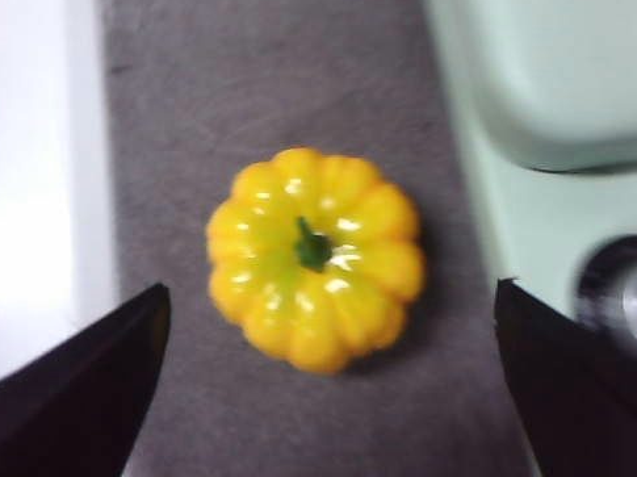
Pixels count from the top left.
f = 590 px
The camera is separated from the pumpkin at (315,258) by 20.0 cm.
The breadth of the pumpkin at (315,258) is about 7.8 cm.
